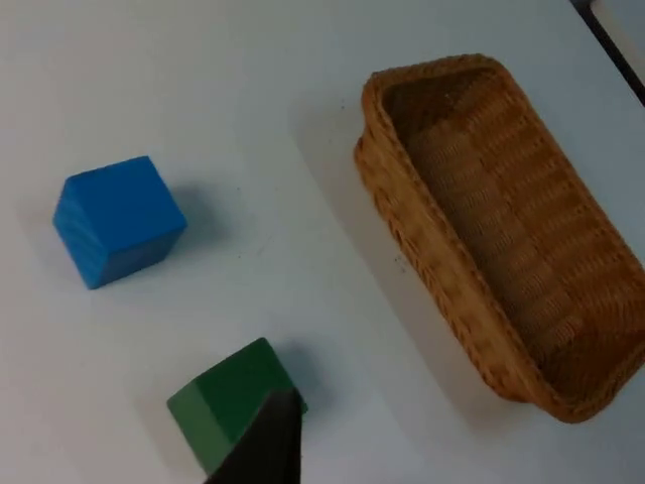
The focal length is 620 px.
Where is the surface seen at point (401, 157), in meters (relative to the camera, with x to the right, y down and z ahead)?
(0.054, -0.069, 0.446)

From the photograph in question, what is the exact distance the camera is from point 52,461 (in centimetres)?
31.7

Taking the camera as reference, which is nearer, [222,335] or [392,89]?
[222,335]

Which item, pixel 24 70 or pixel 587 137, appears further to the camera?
pixel 587 137

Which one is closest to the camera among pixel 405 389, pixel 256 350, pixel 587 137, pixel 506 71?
pixel 256 350

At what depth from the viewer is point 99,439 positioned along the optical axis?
332 mm

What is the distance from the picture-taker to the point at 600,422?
521 mm

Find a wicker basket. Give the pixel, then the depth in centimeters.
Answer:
(494, 223), 56.2 centimeters

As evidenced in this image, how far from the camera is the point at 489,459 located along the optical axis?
1.472 ft

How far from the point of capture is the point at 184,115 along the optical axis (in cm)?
45.9

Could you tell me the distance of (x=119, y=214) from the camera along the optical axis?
0.338 metres

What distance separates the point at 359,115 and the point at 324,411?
27.2 centimetres

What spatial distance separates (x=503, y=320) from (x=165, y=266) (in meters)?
0.228

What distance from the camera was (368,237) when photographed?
490 mm

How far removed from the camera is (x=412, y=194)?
44.3 centimetres

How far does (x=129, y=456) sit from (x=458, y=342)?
10.24 inches

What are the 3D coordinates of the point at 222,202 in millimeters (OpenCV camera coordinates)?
(-74, -36, 439)

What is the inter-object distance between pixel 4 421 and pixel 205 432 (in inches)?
3.93
